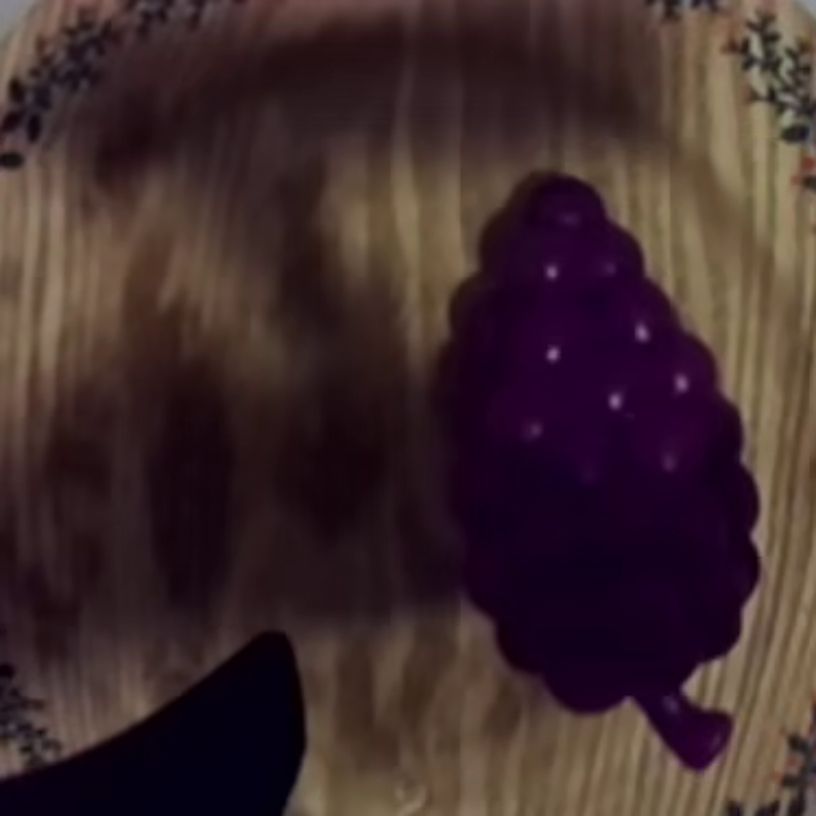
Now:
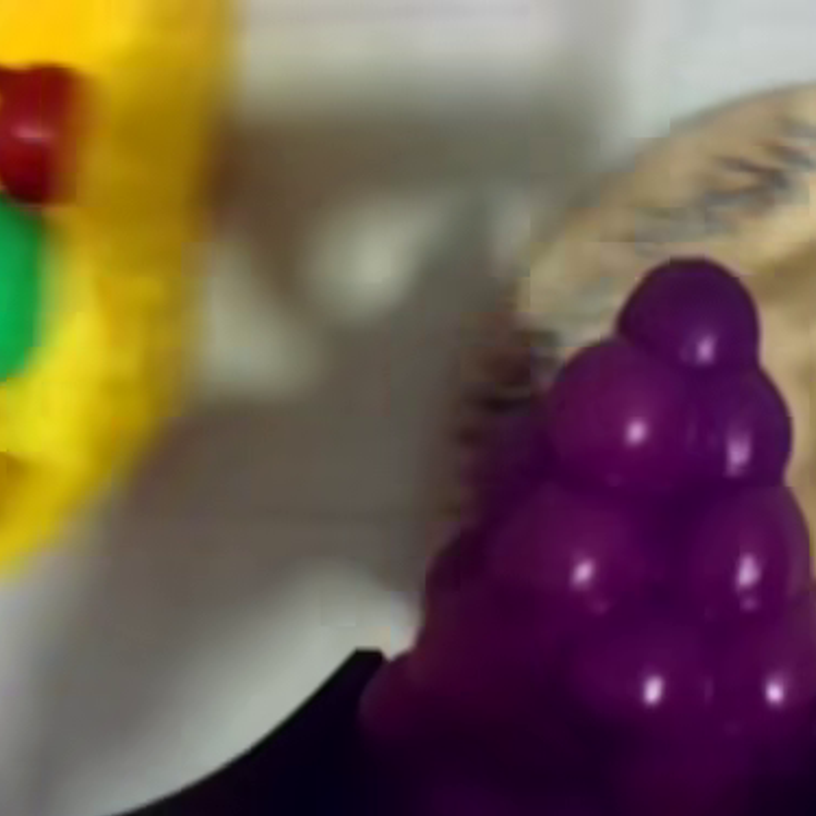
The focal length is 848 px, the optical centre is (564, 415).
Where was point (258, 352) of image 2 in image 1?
out of view
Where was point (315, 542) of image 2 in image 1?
out of view
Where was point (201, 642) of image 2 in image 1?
out of view
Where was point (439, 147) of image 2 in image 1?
out of view
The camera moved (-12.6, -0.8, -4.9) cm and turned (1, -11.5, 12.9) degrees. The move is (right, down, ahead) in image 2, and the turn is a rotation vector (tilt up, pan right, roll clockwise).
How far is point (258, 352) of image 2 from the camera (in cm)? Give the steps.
In image 1: out of view, so can't triangulate
Depth by eye ≈ 28.9 cm
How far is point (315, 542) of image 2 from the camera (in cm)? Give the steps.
In image 1: out of view, so can't triangulate
Depth by eye ≈ 29.9 cm
